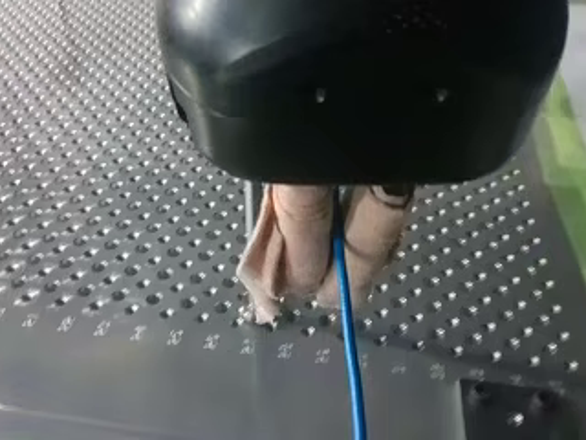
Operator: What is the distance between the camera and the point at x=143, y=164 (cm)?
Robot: 42
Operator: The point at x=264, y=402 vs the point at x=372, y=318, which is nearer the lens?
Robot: point at x=264, y=402
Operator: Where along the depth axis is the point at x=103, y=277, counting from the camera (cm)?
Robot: 33
